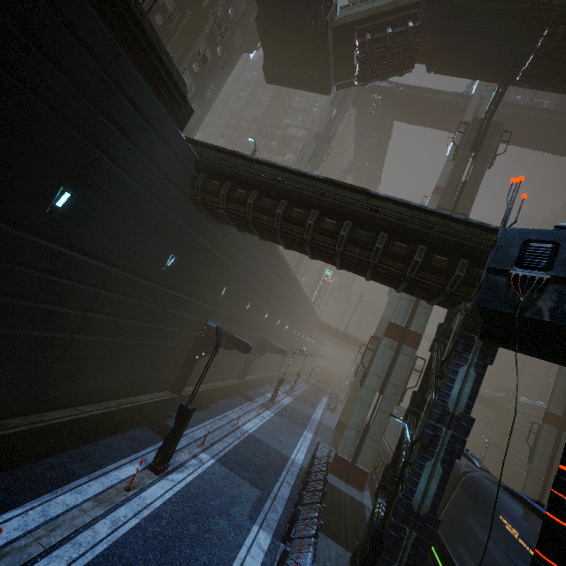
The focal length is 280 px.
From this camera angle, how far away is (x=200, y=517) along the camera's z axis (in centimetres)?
923

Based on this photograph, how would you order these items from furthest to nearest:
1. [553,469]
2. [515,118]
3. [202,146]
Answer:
[515,118] > [553,469] > [202,146]

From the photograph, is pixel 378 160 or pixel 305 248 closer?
pixel 305 248

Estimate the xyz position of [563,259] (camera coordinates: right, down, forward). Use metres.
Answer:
(3.47, -0.29, 3.50)

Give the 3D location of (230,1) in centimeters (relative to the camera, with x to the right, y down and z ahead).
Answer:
(-427, -2286, 2297)

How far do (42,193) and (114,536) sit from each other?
372 inches

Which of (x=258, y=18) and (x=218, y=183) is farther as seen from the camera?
(x=258, y=18)

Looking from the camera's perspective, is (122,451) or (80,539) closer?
(80,539)

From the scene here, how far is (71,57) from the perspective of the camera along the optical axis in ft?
23.9

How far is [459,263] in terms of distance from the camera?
9258 millimetres

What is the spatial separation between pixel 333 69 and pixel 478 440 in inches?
2743

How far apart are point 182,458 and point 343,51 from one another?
2739cm

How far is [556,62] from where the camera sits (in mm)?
16969

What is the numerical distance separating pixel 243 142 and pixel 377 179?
98.4 feet

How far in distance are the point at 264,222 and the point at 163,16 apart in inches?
789

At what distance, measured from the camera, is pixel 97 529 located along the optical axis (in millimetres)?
7289

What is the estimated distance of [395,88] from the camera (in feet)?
124

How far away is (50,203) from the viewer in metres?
8.33

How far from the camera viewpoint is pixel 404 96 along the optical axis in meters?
37.8

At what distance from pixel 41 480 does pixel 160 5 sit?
27767 millimetres

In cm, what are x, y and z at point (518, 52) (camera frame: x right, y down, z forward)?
(1478, -1445, 1775)

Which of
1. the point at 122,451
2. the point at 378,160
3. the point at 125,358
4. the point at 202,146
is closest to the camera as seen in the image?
the point at 122,451

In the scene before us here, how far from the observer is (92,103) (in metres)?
8.31
